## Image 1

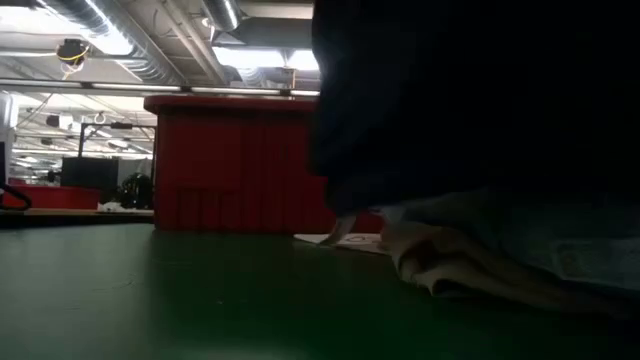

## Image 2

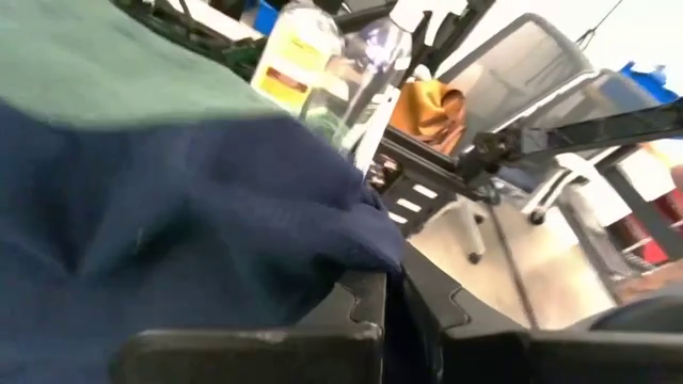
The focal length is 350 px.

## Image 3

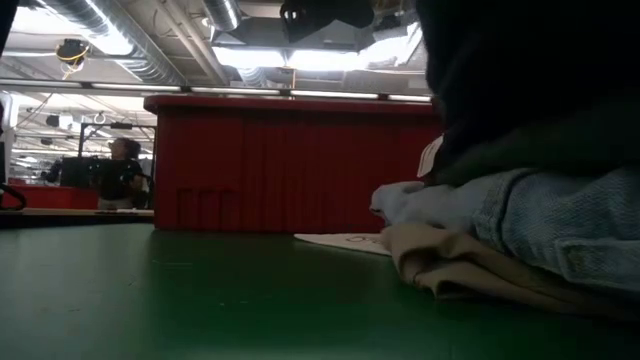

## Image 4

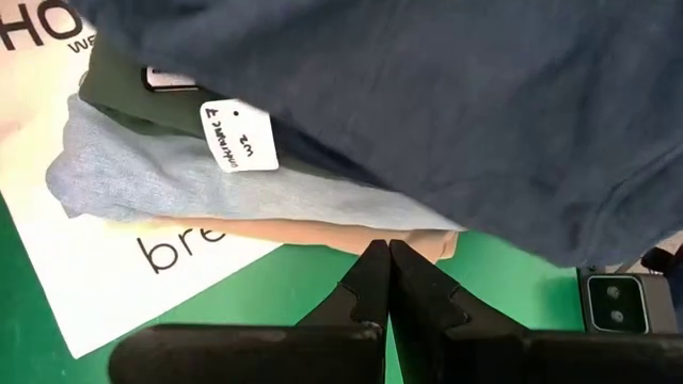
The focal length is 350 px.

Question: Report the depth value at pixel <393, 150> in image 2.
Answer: 59 cm

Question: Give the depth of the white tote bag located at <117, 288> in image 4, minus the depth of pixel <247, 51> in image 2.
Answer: -23 cm

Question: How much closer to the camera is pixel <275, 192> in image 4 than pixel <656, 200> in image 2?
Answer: 210 cm

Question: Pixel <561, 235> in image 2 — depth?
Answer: 282 cm

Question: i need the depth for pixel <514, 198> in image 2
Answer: 175 cm

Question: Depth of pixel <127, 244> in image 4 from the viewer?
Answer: 25 cm

